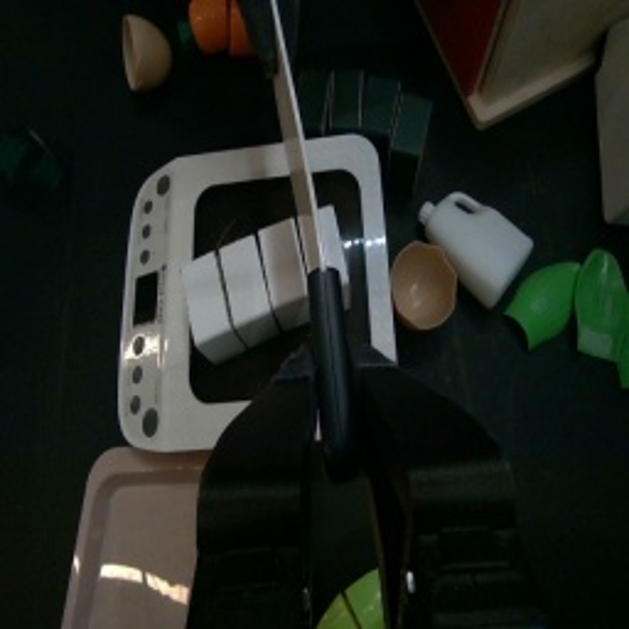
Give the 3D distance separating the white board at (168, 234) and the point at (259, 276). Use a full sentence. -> The actual distance between the white board at (168, 234) and the point at (259, 276) is close to 3.9 in.
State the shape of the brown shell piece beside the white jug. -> It is a rounded, hollow cup shape, like half an eggshell.
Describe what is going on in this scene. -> A dark gripper is holding a knife with a black handle over a dark surface. Beneath the blade, a white block in slices rests on a pale appliance-like toy with round buttons. Various other toy-like items, including green pieces and eggshell halves, are scattered around it.
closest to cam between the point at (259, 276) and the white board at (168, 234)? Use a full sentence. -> Of the white board at (168, 234) and the point at (259, 276), the one nearer the lens is the point at (259, 276).
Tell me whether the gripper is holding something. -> Yes, it is.
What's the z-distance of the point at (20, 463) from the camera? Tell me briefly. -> The point at (20, 463) is at a depth of 11.0 in.
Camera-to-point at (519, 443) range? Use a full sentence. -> The distance between the camera and the point at (519, 443) comes out to 9.7 in.
